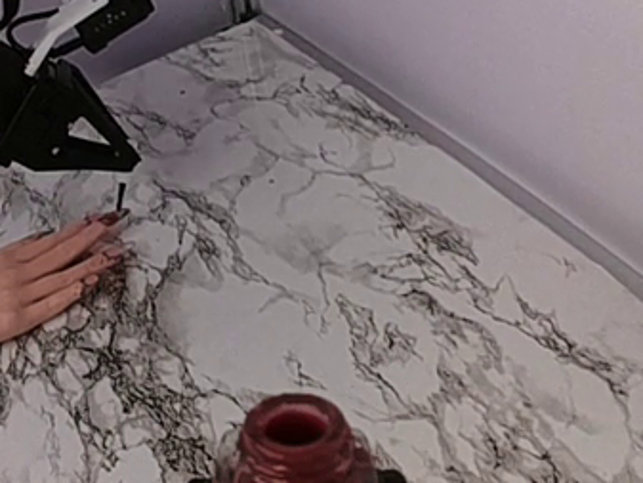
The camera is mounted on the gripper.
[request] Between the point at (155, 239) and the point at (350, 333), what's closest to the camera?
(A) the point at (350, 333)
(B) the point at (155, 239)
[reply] (A) the point at (350, 333)
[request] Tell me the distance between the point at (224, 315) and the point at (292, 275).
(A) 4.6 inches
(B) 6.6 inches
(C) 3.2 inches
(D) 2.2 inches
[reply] (D) 2.2 inches
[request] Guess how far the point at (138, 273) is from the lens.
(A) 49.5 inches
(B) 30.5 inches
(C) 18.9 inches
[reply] (C) 18.9 inches
